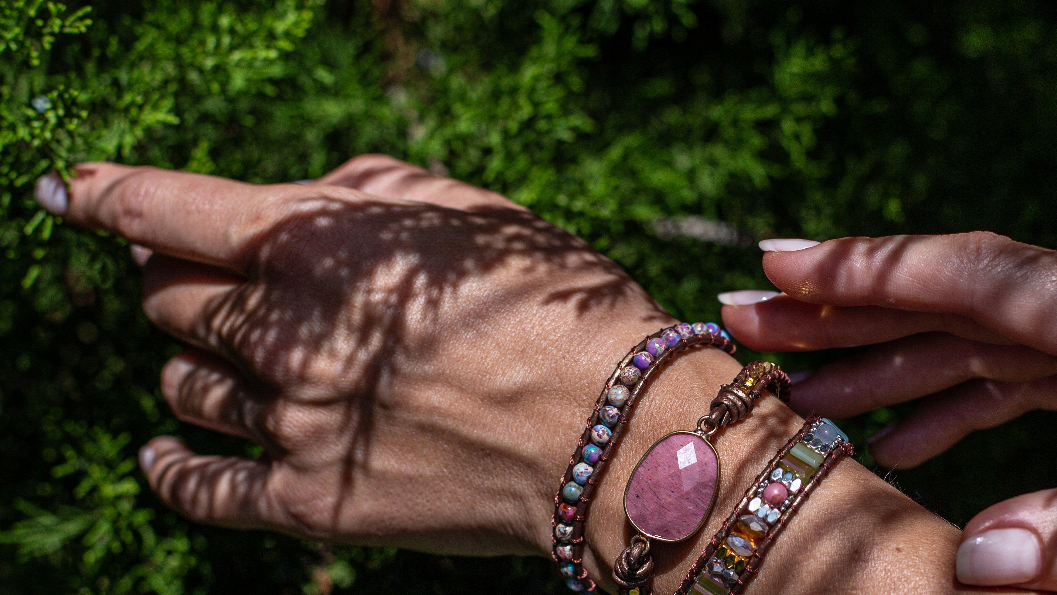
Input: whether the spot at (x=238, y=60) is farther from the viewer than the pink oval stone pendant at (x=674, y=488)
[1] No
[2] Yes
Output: 2
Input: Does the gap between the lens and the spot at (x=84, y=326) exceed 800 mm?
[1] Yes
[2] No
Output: 2
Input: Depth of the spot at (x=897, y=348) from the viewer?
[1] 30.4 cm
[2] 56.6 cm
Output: 1
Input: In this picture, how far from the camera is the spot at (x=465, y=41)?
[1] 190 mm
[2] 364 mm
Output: 2
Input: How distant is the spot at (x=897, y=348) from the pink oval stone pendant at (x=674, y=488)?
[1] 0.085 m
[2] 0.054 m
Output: 1
